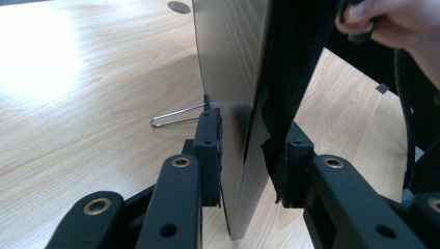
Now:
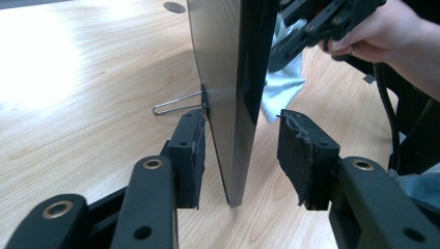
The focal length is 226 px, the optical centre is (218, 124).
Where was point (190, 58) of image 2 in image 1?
[194, 64]
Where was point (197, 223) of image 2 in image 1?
out of view
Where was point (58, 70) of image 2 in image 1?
[51, 75]
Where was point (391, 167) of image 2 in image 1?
[405, 187]
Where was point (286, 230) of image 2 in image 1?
out of view
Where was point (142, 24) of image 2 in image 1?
[144, 25]
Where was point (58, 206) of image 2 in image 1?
on the gripper
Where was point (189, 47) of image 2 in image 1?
[193, 51]
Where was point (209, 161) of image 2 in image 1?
hidden
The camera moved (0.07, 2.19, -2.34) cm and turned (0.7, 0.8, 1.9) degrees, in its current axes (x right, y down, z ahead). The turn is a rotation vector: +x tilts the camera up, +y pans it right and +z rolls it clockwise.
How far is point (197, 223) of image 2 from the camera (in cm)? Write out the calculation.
Same point in image 1: out of view, so can't triangulate
Depth ≈ 22.2 cm
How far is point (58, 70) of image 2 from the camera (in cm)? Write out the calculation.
Same point in image 1: (51, 75)
Lens distortion: small
Without the rotation = (51, 75) rotated by (-0.7, -0.8, -1.9) degrees = (45, 83)
Shift in x = 45 − 58 = -13 px
Pixels from centre = 45 − 218 = -173 px
Depth = (focal length × move right − pixels from centre × move ahead) / shift = (226 × 0.07 − (-173) × (-2.34)) / (-13) = (15.82 − 404.82) / (-13) = -389 / (-13) = 29.9 cm
